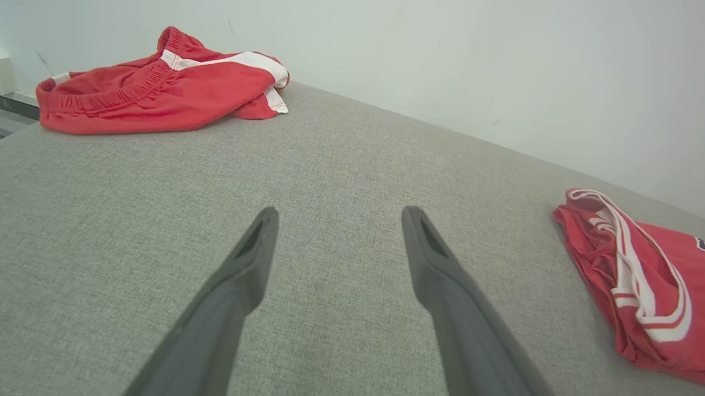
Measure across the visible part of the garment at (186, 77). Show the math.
Physical span ≈ 25.4 cm
Opposite edges: (38, 85), (287, 73)
Span in the image = √((287 − 38)² + (85 − 73)²) = 249 px
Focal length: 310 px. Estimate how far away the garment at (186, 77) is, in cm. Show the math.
Distance from the camera = focal length × physical span ÷ span in the image = 310 × 25.4 ÷ 249 = 31.6 cm
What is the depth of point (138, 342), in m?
0.163
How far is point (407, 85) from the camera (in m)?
0.635
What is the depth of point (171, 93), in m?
0.309
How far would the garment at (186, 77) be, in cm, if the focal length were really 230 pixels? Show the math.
Distance from the camera = focal length × physical span ÷ span in the image = 230 × 25.4 ÷ 249 = 23.5 cm
